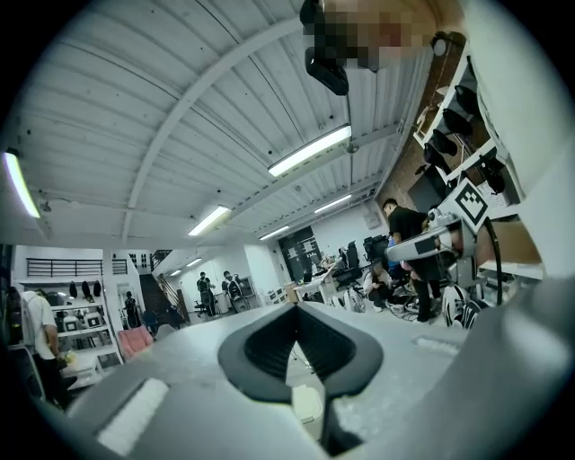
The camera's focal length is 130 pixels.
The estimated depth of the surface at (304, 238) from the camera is 4.7 m.
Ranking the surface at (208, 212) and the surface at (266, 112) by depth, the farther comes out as the surface at (208, 212).
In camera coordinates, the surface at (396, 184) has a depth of 2.8 m.
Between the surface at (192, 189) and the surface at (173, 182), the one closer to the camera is the surface at (173, 182).
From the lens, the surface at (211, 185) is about 2.0 m away.
